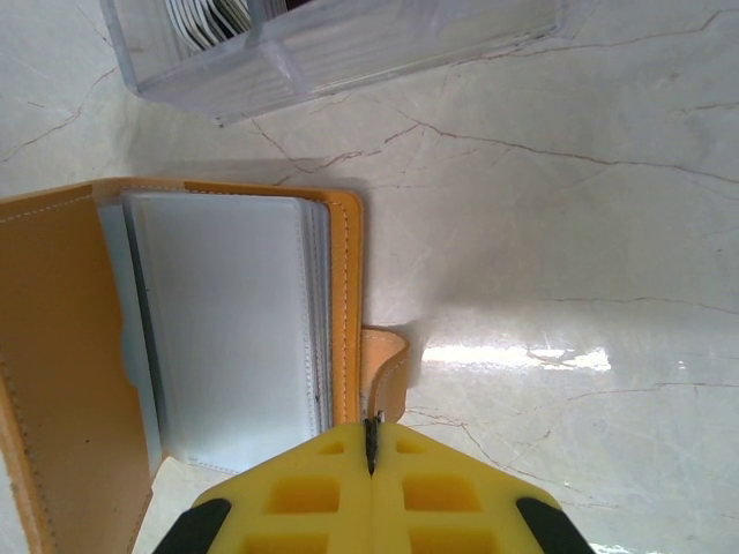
From the camera's point of view, which is nearer: pixel (368, 473) or pixel (694, 194)?
Options: pixel (368, 473) | pixel (694, 194)
pixel (368, 473)

Tell me if pixel (35, 122) is nearer to the camera than 30 cm.
Options: Yes | No
Yes

Estimate the distance that separates pixel (232, 211) and pixel (657, 104).
Options: 5.4 cm | 10.0 cm
10.0 cm

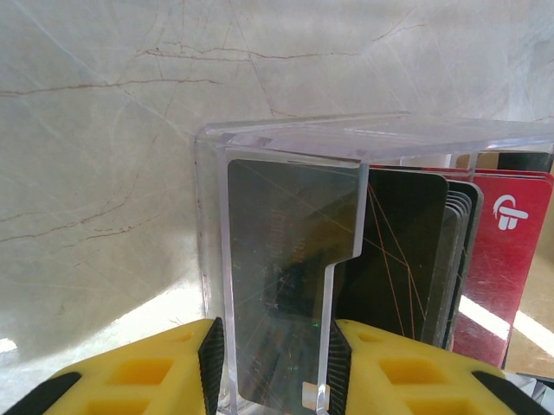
Tell me if pixel (357, 194) is nearer to the camera than 5 cm.
Options: Yes | No
No

Estimate the distance that separates pixel (466, 330) and pixel (286, 41).
Options: 10.9 cm | 5.7 cm
10.9 cm

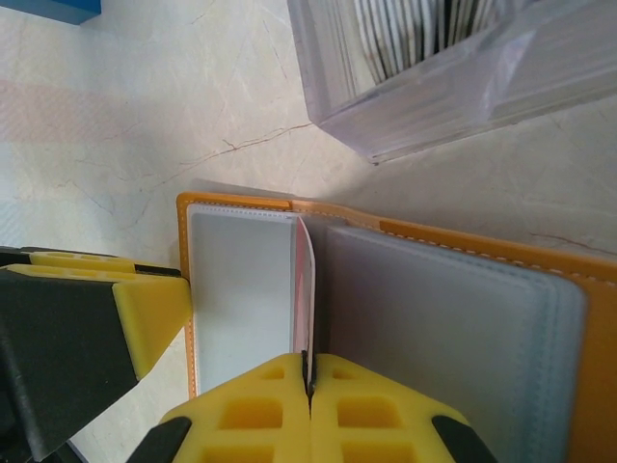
Tell me if pixel (219, 222) is nearer to the camera than 7 cm.
Options: No | Yes
No

Estimate the distance that separates pixel (286, 109) and pixel (600, 254).
Options: 3.8 cm | 6.0 cm | 9.4 cm
9.4 cm

